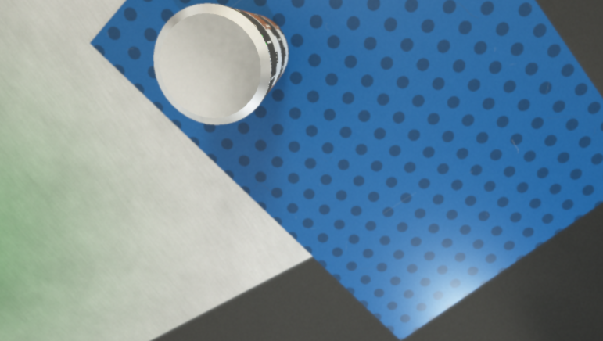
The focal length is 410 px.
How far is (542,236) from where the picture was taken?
0.351 metres

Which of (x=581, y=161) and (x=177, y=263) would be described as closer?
(x=581, y=161)

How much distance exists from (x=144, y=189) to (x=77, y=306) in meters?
0.145

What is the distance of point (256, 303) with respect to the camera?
1.307 meters

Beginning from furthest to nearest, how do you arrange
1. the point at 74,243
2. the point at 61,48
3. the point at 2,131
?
the point at 74,243, the point at 2,131, the point at 61,48

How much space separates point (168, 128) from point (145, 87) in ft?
0.116

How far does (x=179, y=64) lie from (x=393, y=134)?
0.193 metres

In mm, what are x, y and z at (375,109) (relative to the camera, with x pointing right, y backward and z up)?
(58, -321, 47)

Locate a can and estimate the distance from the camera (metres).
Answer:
[218,62], 0.183 metres

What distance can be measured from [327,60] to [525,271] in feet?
3.962

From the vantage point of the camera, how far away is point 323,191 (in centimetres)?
34.4

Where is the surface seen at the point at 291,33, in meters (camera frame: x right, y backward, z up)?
(-0.007, -0.305, 0.101)

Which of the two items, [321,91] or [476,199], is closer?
[321,91]

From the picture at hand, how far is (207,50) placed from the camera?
18.1 cm

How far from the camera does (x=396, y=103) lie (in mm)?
319

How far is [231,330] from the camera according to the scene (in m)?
1.344

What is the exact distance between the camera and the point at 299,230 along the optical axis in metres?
0.357

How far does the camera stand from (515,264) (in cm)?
123.1
